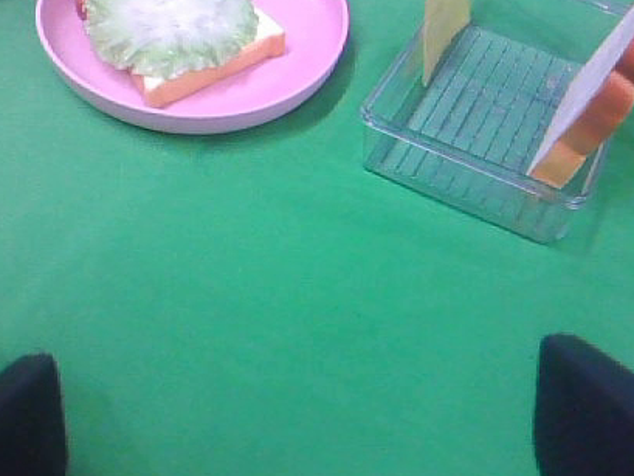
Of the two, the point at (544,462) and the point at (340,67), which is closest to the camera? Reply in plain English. That would be the point at (544,462).
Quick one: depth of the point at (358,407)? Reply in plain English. Close to 379 mm.
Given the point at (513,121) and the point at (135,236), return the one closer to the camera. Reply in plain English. The point at (135,236), I think.
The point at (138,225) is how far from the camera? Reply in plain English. Its depth is about 430 mm.
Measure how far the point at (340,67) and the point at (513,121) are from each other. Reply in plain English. Straight line: 121 mm.
